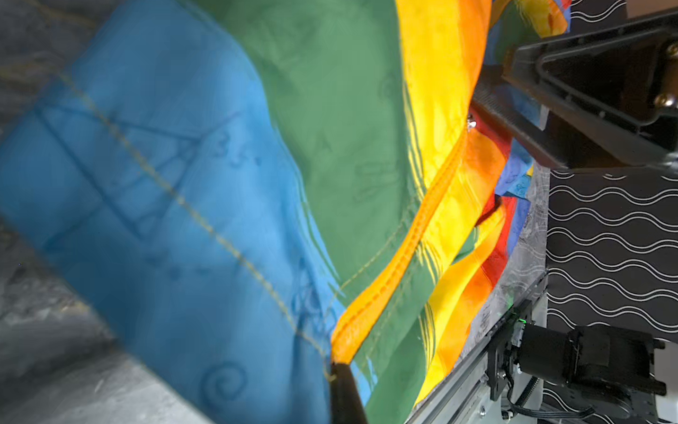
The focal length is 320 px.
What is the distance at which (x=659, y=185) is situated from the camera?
1.873 ft

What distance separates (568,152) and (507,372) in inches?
12.78

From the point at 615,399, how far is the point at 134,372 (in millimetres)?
470

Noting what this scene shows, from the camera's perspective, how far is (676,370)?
35.1 centimetres

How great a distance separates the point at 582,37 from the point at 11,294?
231 millimetres

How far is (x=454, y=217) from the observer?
18.1cm

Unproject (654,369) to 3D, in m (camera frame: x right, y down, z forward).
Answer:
(0.338, 0.157, 0.358)

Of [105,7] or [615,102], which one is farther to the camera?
[615,102]

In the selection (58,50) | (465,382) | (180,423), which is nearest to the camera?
(58,50)

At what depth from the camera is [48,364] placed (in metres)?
0.09

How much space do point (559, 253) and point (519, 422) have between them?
0.32 metres

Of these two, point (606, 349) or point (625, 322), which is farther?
point (625, 322)

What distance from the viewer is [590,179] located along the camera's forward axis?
0.64m

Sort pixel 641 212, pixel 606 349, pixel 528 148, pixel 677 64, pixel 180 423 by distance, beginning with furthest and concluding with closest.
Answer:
pixel 641 212
pixel 606 349
pixel 528 148
pixel 677 64
pixel 180 423

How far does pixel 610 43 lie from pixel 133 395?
0.24 m

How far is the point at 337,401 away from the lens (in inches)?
2.96

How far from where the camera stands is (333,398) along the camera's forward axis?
0.251 feet

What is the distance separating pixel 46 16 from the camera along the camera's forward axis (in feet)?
0.26

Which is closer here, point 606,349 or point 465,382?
point 465,382

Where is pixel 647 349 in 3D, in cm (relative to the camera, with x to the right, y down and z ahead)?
(34.6, 14.4, 37.4)

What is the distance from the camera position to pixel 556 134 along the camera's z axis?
196 millimetres

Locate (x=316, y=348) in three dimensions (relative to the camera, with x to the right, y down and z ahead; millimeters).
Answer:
(-6, 32, 82)
